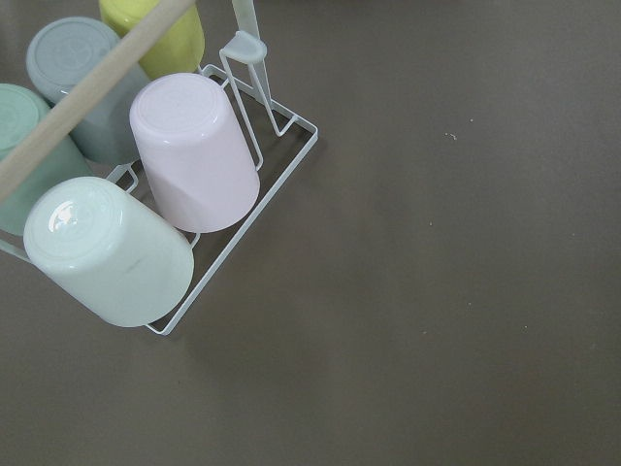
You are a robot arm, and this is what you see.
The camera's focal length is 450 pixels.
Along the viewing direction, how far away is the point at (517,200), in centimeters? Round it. about 40cm
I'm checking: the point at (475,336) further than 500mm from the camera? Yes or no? no
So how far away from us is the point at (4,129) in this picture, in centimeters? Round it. about 25cm
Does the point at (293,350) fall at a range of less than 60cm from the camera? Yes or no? yes
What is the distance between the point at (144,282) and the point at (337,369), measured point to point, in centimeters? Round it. about 17cm
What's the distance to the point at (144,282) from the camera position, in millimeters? about 259mm
